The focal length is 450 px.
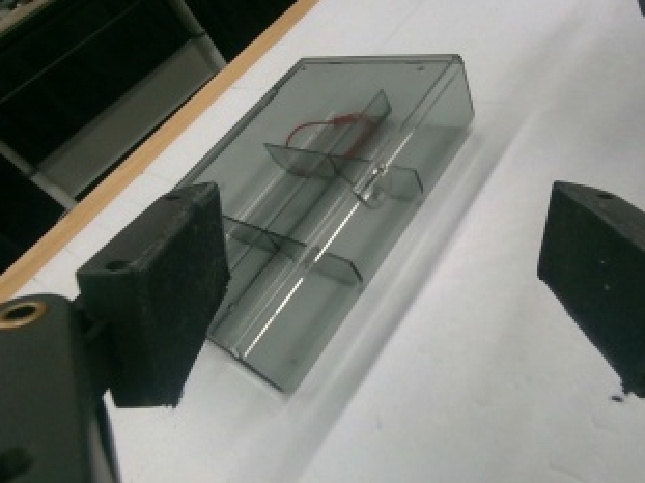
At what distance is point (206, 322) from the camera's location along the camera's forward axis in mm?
102

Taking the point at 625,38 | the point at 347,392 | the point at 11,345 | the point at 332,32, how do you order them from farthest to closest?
1. the point at 332,32
2. the point at 625,38
3. the point at 347,392
4. the point at 11,345

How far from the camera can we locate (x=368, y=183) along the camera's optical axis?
19.7 cm

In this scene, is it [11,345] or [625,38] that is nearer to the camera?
[11,345]

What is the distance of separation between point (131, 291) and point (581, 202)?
3.11 inches

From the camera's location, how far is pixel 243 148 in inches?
11.48

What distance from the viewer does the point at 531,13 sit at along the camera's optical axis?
1.030 ft

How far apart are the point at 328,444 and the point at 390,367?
39mm

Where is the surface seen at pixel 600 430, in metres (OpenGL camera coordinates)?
(0.092, -0.063, -0.141)

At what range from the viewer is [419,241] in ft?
0.74

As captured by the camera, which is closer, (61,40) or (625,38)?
(625,38)

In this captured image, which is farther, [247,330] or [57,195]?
[57,195]

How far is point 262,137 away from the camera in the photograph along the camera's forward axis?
299 millimetres

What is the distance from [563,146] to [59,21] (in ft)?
3.55

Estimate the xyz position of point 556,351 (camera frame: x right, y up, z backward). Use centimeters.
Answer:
(8.9, -4.2, -16.3)

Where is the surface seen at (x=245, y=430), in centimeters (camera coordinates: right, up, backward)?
(-3.3, -8.4, -20.3)

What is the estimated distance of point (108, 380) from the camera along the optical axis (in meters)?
0.08

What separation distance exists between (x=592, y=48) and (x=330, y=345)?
0.779 feet

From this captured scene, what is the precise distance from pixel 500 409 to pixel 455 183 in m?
0.12

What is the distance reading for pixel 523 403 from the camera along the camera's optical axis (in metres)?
0.16

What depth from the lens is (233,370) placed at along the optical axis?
228mm

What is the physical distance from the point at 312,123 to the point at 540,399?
0.762 feet

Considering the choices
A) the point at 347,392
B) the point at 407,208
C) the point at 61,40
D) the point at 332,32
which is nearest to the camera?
the point at 347,392
